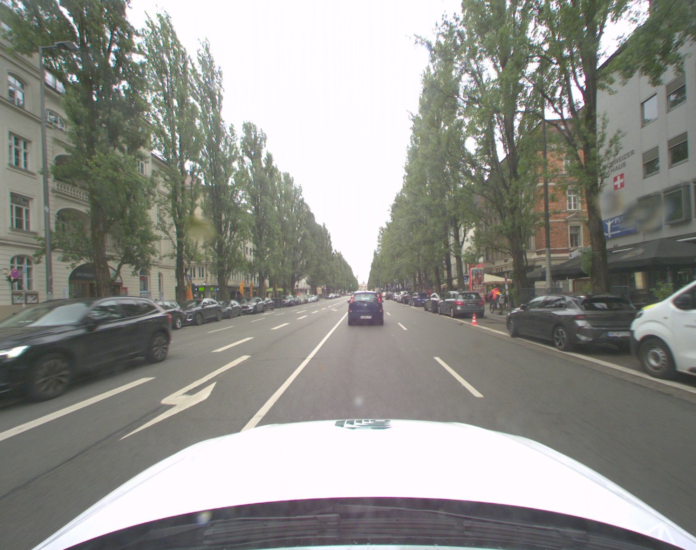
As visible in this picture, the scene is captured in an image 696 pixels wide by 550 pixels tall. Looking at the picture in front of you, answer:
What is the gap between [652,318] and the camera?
18.4 ft

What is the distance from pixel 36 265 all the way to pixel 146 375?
958 inches

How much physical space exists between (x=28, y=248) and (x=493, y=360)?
29.4 metres

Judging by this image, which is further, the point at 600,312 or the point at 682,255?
the point at 682,255

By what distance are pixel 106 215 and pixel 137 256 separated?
3418 millimetres

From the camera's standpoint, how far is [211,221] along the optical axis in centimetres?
3772

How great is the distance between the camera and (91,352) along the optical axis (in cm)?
639

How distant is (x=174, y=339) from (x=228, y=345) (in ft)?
6.31

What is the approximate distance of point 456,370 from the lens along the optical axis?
247 inches

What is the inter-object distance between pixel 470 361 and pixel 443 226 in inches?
1244

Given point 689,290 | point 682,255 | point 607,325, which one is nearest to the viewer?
point 689,290

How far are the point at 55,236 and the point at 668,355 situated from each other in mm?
27888

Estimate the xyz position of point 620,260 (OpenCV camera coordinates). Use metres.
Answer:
(11.63, -0.60, 14.19)

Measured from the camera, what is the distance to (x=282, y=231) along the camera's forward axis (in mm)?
69346

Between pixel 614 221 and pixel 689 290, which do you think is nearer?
pixel 689 290

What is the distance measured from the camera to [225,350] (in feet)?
32.0

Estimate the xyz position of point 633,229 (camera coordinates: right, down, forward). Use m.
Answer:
(18.03, -2.80, 21.10)

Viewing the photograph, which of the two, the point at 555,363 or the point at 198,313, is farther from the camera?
the point at 198,313

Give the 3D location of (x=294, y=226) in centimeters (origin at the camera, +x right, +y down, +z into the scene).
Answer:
(-1085, -956, 6954)

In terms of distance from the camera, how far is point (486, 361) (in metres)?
7.14

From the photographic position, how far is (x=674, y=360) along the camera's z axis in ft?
16.9

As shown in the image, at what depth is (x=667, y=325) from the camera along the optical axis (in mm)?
5316

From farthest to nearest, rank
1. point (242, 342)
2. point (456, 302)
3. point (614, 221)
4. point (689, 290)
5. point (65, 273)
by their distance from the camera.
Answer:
point (65, 273) → point (614, 221) → point (456, 302) → point (242, 342) → point (689, 290)
